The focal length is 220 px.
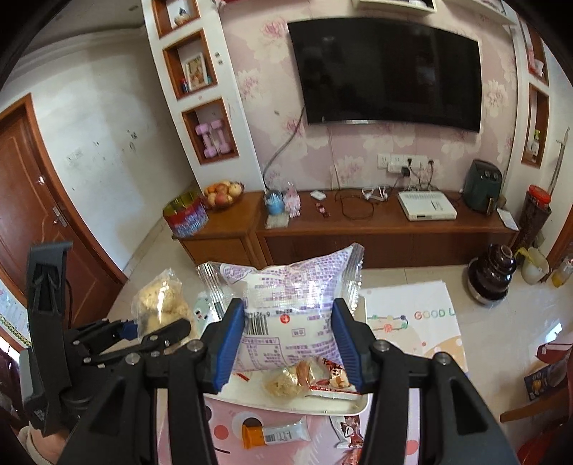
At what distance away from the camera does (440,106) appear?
0.788 meters

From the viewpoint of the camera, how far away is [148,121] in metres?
1.810

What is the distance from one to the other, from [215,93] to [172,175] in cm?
175.3

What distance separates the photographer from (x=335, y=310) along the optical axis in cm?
11.1

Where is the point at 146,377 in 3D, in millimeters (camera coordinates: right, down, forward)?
(-53, 50, 59)

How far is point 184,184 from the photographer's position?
8.548 ft

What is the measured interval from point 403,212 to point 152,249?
7.421 feet

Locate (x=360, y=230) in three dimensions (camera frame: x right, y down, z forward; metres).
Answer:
(0.375, -0.081, 1.083)

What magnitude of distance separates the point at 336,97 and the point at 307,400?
1225mm

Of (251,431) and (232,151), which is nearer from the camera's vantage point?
(251,431)

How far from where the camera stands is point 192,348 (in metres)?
0.072

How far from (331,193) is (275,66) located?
0.856m

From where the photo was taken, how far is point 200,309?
1.753ft

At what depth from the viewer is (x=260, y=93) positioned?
3.290 feet

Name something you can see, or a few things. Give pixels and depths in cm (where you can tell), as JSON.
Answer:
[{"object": "red packet", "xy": [333, 380], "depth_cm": 30.0}, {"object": "dark jar", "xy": [492, 273]}, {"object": "tray", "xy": [297, 404], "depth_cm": 33.0}, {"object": "orange-ended bar", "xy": [272, 435]}, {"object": "wooden TV cabinet", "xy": [375, 232], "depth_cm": 107.3}]

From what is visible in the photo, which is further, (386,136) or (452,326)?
(386,136)

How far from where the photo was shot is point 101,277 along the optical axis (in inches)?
59.95

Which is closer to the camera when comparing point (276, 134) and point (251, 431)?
point (251, 431)
